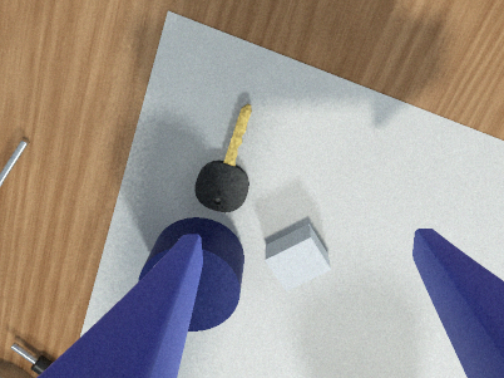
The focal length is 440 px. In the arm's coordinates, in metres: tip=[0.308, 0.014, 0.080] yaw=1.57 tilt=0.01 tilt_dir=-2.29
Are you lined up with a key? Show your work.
Key: at (226, 175)
Where the gripper would land: (298, 165)
Offset right in the picture ≈ -0.038 m
Offset up in the picture ≈ -0.003 m
Picture right, in the arm's axes = (cos(yaw), sin(yaw)) = (cos(1.57), sin(1.57)) = (0.001, 1.000)
Picture up, in the arm's axes = (-sin(yaw), cos(yaw)) = (-1.000, 0.001)
Move = offset right × picture right + offset up × picture up = -0.038 × (0.001, 1.000) + (-0.003) × (-1.000, 0.001) = (0.003, -0.038) m
Goal = tip + move = (0.308, 0.014) + (0.003, -0.038) = (0.311, -0.024) m
Length of the move = √(0.003² + (-0.038)²) = 0.038 m
Lined up (within 0.02 m)? 0.038 ≥ 0.02, so no
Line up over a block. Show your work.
Block: at (297, 258)
Where the gripper would land: (298, 165)
Offset right in the picture ≈ -0.002 m
Offset up in the picture ≈ -0.047 m
Picture right, in the arm's axes = (cos(yaw), sin(yaw)) = (cos(1.57), sin(1.57)) = (0.001, 1.000)
Picture up, in the arm's axes = (-sin(yaw), cos(yaw)) = (-1.000, 0.001)
Move = offset right × picture right + offset up × picture up = -0.002 × (0.001, 1.000) + (-0.047) × (-1.000, 0.001) = (0.047, -0.002) m
Goal = tip + move = (0.308, 0.014) + (0.047, -0.002) = (0.355, 0.012) m
Length of the move = √(0.047² + (-0.002)²) = 0.047 m
Already lined up (within 0.02 m)? 0.047 ≥ 0.02, so no
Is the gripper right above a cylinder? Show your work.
Cylinder: at (216, 269)
Where the gripper would land: (298, 165)
Offset right in the picture ≈ -0.043 m
Offset up in the picture ≈ -0.042 m
Picture right, in the arm's axes = (cos(yaw), sin(yaw)) = (cos(1.57), sin(1.57)) = (0.001, 1.000)
Picture up, in the arm's axes = (-sin(yaw), cos(yaw)) = (-1.000, 0.001)
Move = offset right × picture right + offset up × picture up = -0.043 × (0.001, 1.000) + (-0.042) × (-1.000, 0.001) = (0.042, -0.043) m
Goal = tip + move = (0.308, 0.014) + (0.042, -0.043) = (0.350, -0.029) m
Length of the move = √(0.042² + (-0.043)²) = 0.060 m
Lined up (within 0.02 m)? 0.060 ≥ 0.02, so no
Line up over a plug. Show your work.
Plug: at (31, 358)
Where the gripper would land: (298, 165)
Offset right in the picture ≈ -0.163 m
Offset up in the picture ≈ -0.119 m
Picture right, in the arm's axes = (cos(yaw), sin(yaw)) = (cos(1.57), sin(1.57)) = (0.001, 1.000)
Picture up, in the arm's axes = (-sin(yaw), cos(yaw)) = (-1.000, 0.001)
Move = offset right × picture right + offset up × picture up = -0.163 × (0.001, 1.000) + (-0.119) × (-1.000, 0.001) = (0.119, -0.163) m
Goal = tip + move = (0.308, 0.014) + (0.119, -0.163) = (0.427, -0.149) m
Length of the move = √(0.119² + (-0.163)²) = 0.202 m
Already lined up (within 0.02 m)? 0.202 ≥ 0.02, so no
